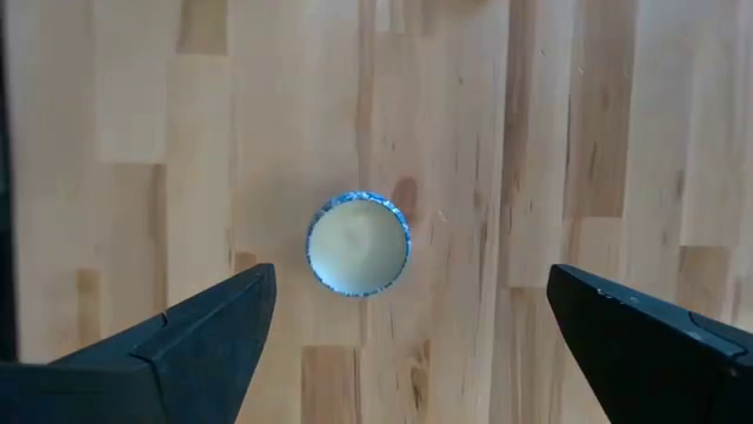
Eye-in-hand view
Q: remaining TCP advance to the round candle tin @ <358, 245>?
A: 0.111m.
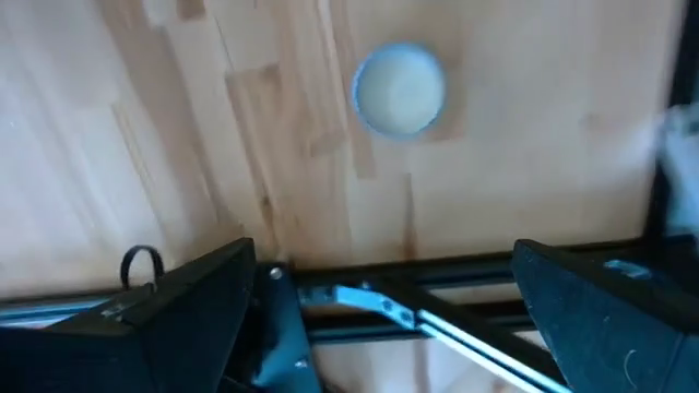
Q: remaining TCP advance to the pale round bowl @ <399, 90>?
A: 0.151m.
